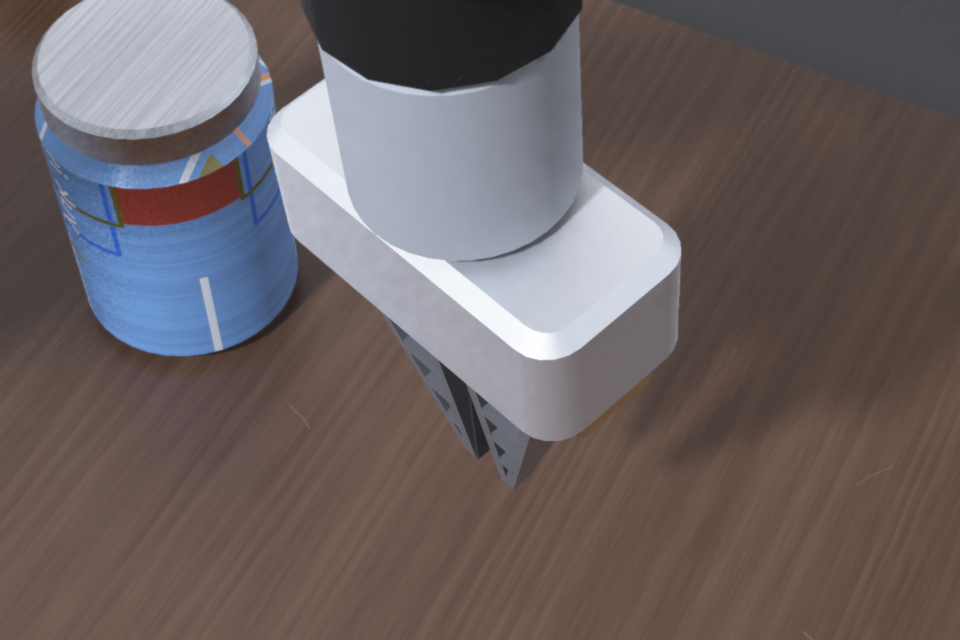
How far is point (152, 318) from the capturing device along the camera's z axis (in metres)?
0.561

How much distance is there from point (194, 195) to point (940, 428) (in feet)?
0.822

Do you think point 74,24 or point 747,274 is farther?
point 747,274

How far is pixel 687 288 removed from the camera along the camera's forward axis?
1.968 ft

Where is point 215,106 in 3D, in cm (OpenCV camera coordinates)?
(-7.7, -6.2, 50.4)

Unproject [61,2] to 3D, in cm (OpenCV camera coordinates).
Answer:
(-16.7, -12.7, 69.2)

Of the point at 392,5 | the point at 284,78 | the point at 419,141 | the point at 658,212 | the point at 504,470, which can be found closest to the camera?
the point at 392,5

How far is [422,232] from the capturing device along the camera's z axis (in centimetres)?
34.4

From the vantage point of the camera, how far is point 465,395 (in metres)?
0.436

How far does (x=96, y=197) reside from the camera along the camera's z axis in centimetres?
51.8

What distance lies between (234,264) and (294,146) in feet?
0.588

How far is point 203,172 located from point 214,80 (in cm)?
2.7

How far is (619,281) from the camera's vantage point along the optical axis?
34.8 centimetres

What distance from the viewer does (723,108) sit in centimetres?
65.3

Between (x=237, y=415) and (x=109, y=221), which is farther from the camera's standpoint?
(x=237, y=415)

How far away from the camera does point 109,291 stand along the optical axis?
0.559 metres

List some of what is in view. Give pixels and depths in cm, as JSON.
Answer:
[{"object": "jar", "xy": [166, 170], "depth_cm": 51.1}]

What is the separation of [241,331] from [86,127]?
0.102 m
